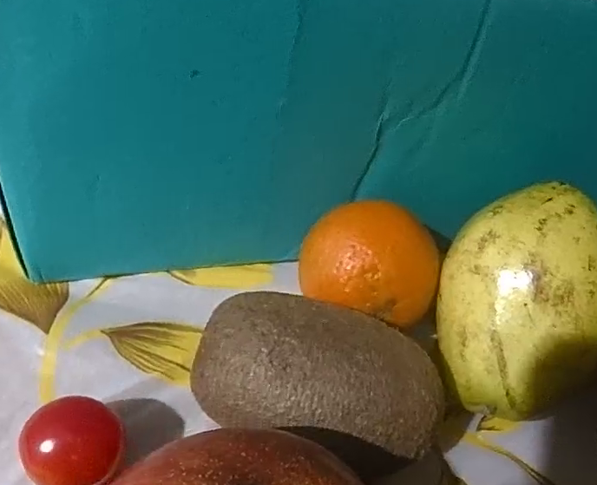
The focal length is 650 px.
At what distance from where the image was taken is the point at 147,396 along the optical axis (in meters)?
0.177

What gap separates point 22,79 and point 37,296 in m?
0.077

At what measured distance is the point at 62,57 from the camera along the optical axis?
0.465 ft

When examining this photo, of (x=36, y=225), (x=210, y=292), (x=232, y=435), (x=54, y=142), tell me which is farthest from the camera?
(x=210, y=292)

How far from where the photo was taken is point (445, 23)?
6.19 inches

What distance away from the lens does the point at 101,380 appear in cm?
17.8

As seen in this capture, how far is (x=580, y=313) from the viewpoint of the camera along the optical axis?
163mm

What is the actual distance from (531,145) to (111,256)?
0.137m

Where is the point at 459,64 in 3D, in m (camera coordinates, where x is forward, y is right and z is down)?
(0.168, 0.043, -0.049)

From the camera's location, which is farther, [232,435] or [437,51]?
[437,51]

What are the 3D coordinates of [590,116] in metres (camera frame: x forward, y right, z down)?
(0.194, 0.094, -0.044)

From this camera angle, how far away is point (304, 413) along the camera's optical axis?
0.151 m

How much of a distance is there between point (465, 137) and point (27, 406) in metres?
0.150

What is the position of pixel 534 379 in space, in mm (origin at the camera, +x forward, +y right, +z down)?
(166, 65, 35)

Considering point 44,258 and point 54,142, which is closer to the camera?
point 54,142

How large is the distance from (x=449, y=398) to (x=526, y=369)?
0.032m

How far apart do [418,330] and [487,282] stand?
33mm

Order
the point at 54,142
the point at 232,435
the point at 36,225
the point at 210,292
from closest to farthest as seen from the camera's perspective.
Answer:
the point at 232,435 → the point at 54,142 → the point at 36,225 → the point at 210,292

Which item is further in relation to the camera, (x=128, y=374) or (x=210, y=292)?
(x=210, y=292)

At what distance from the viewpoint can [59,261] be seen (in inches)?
7.63

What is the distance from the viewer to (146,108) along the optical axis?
159 millimetres

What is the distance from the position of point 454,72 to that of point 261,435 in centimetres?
11.0

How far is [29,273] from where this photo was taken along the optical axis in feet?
0.642
